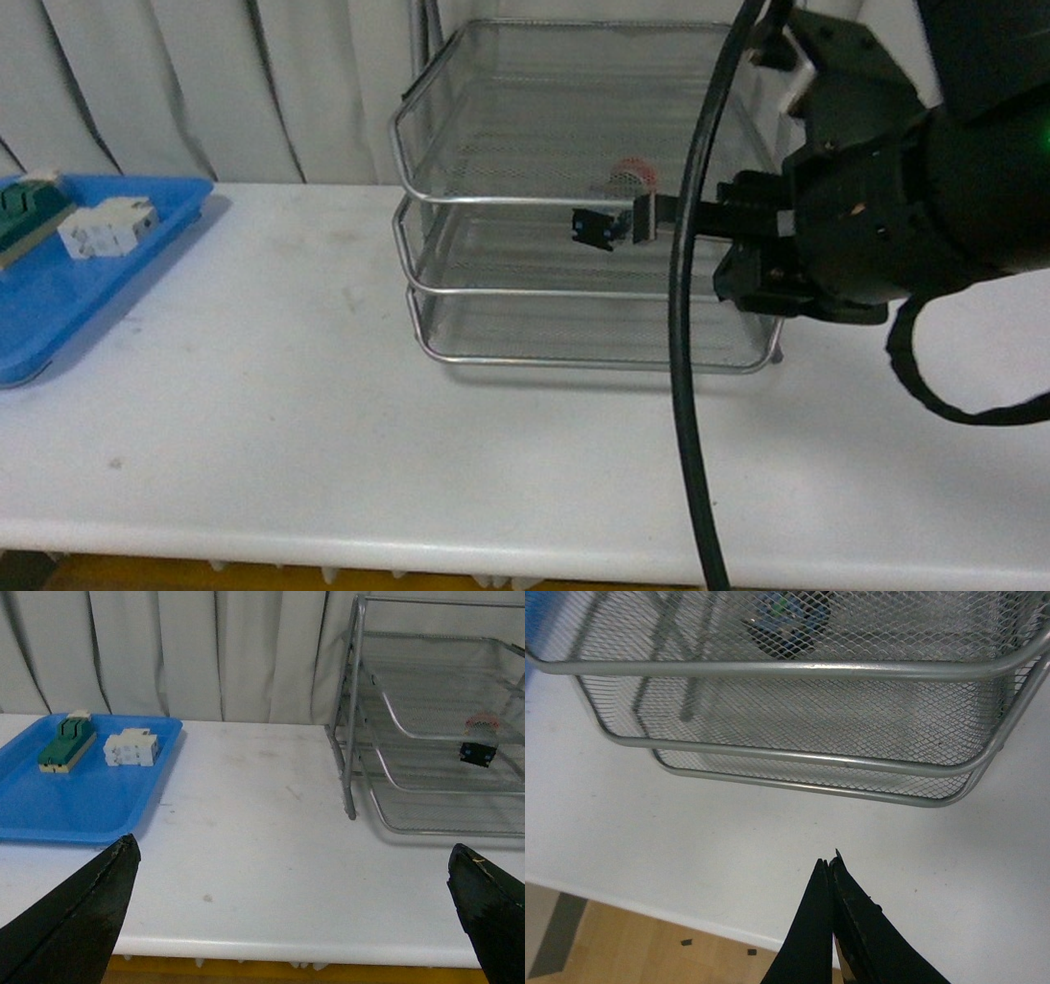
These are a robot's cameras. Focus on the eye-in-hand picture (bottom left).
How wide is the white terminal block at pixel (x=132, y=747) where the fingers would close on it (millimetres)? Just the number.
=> 86
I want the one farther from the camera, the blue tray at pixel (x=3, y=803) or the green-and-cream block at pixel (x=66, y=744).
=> green-and-cream block
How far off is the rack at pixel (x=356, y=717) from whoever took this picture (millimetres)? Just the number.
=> 519
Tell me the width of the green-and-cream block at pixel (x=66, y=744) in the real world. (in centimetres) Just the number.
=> 5.7
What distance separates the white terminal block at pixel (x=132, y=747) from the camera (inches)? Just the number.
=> 23.7
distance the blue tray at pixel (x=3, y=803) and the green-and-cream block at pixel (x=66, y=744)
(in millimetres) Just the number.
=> 131
